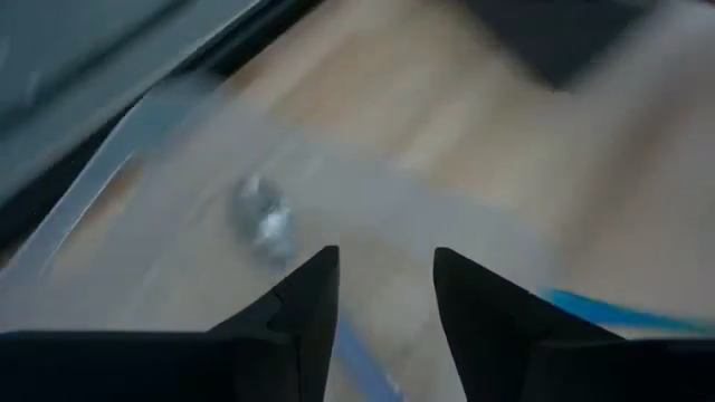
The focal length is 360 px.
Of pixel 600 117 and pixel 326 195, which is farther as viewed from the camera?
pixel 600 117

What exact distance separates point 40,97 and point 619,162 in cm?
38.7

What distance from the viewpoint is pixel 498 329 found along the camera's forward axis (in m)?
0.068

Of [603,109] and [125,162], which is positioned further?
[603,109]

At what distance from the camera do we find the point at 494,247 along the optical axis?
22.2 cm

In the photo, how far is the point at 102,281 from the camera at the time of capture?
19.9 centimetres

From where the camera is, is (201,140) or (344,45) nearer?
(201,140)

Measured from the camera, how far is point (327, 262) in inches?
3.61

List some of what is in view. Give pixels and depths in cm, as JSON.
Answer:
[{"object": "silver spoon bowl", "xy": [263, 218], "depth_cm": 21.7}, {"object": "lilac strip", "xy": [363, 352], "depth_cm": 19.7}]

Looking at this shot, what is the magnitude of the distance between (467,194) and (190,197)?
6.77 inches

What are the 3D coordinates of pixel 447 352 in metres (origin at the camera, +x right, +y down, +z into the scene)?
(0.049, 0.082, 0.201)

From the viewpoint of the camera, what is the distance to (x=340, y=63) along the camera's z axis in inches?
10.08

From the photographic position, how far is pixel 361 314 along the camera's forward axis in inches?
7.99

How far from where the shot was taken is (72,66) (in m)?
0.237

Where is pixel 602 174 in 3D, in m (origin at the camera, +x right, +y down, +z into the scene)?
(0.164, -0.020, 0.243)

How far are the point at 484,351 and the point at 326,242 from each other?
14.8 cm

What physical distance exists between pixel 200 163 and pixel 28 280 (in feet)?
0.362

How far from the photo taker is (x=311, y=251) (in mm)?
212
